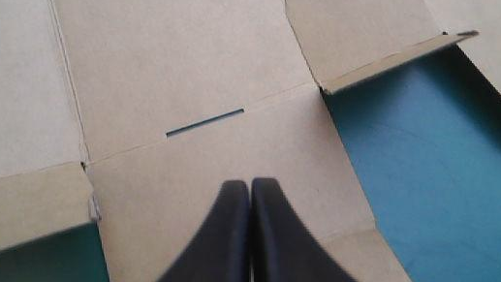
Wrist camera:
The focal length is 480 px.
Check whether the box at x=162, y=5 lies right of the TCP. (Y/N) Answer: N
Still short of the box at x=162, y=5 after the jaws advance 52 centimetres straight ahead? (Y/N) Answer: N
